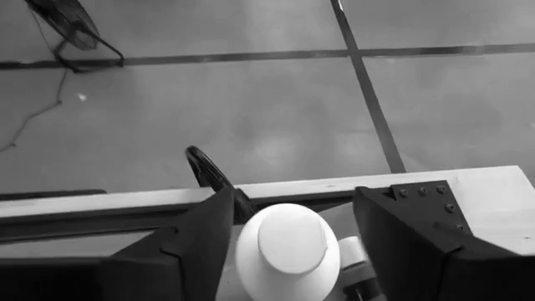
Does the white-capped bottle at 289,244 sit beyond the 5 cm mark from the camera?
yes

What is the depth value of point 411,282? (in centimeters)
about 7.0 cm

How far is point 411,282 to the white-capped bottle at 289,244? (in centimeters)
about 4.4 cm

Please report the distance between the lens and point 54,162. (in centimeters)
about 126.3 cm

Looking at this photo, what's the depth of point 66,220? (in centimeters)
about 25.6 cm

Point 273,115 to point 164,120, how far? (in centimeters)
about 57.6 cm

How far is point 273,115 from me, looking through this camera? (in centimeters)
about 145.7 cm

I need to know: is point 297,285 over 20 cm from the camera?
no

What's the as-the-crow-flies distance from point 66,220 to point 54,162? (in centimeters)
about 130.5 cm

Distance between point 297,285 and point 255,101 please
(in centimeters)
about 143.7 cm

